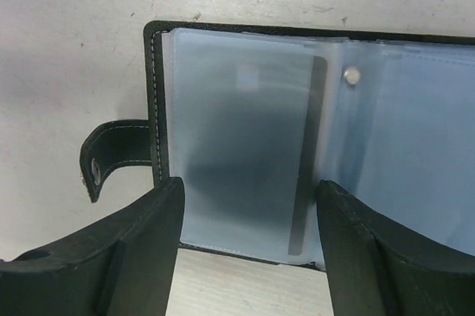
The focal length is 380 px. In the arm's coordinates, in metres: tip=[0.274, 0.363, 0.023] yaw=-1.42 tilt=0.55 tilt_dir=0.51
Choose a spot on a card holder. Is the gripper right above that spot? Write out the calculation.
Card holder: at (436, 121)
Where the gripper would land: (251, 181)
Gap right in the image ≈ 0.067 m
Gap up in the image ≈ 0.029 m
Image right, in the arm's axes = (cos(yaw), sin(yaw)) = (cos(-1.42), sin(-1.42)) = (0.150, -0.989)
Image up, in the arm's axes = (-sin(yaw), cos(yaw)) = (0.989, 0.150)
Move = gap right × image right + gap up × image up = 0.067 × (0.150, -0.989) + 0.029 × (0.989, 0.150) = (0.039, -0.062) m
Target = tip + move = (0.274, 0.363) + (0.039, -0.062) = (0.313, 0.301) m
Length of the move = √(0.039² + (-0.062)²) = 0.073 m
Lined up (within 0.02 m)? 0.073 ≥ 0.02, so no
